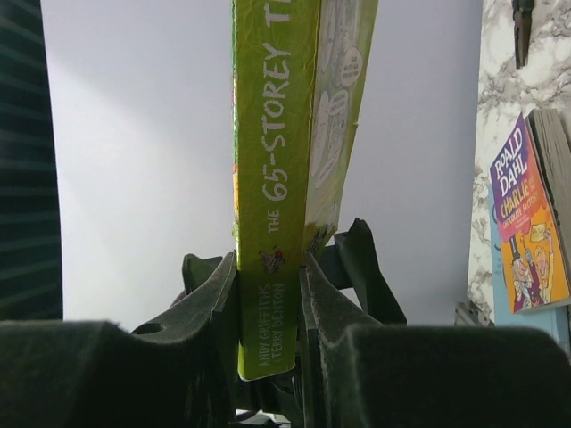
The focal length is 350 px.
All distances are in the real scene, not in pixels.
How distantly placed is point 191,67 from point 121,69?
0.537 feet

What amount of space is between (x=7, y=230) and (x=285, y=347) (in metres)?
2.765

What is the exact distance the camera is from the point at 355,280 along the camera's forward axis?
214mm

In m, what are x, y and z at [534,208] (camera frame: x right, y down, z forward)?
(0.252, -0.009, 0.353)

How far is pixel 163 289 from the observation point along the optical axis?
2.632 ft

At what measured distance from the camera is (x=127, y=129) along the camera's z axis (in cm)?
77.5

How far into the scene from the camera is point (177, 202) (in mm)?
773

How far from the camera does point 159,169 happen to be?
2.534 ft

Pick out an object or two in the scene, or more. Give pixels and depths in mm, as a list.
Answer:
- Roald Dahl paperback (526, 232): 371 mm
- green paperback (272, 178): 108 mm

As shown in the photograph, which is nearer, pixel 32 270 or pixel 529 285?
pixel 529 285

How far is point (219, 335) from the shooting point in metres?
0.067

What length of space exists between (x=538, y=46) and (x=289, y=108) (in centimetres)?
46.3

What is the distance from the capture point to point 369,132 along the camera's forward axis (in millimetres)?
688

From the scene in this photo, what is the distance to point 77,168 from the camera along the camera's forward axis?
808mm

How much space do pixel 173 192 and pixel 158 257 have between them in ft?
0.509

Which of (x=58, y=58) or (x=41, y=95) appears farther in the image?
(x=41, y=95)

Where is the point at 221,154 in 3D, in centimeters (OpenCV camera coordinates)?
(-14.2, -13.1, 74.3)

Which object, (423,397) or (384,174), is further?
(384,174)
